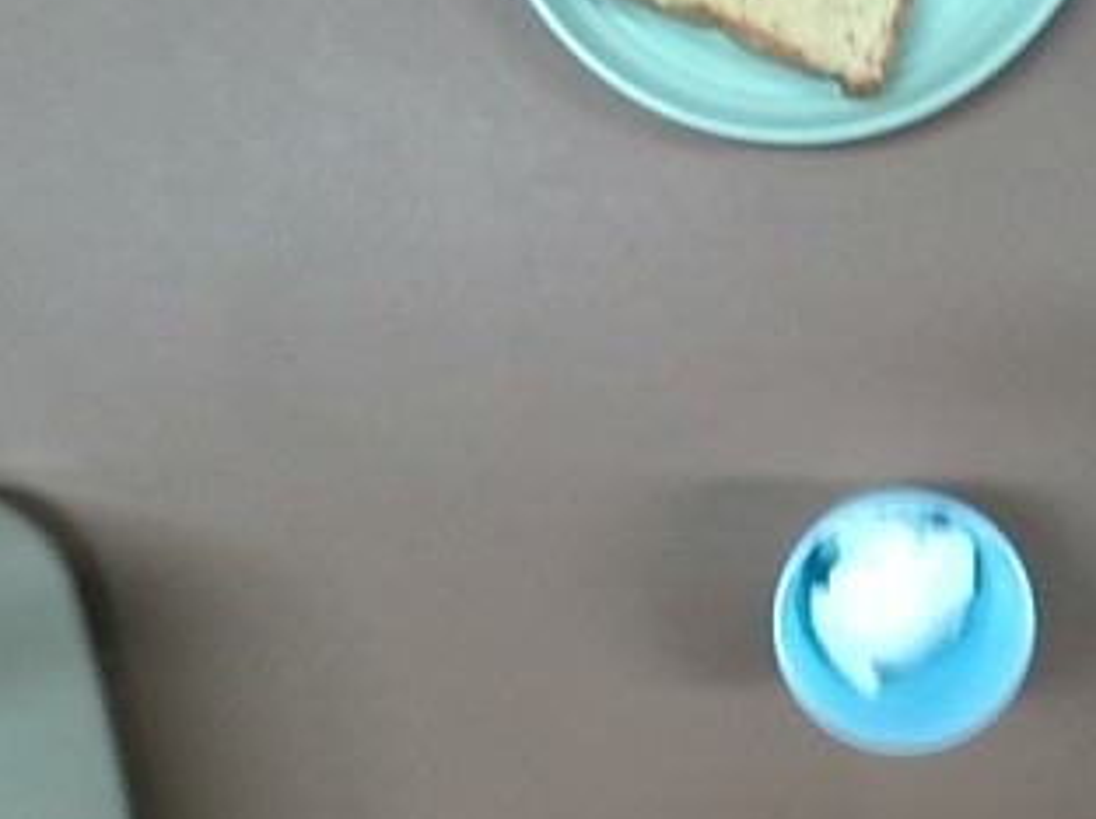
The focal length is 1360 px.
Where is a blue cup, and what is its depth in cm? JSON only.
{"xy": [922, 701], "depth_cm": 43.6}
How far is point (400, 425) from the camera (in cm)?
48.1
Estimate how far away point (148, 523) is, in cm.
49.5
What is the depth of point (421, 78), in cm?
45.3
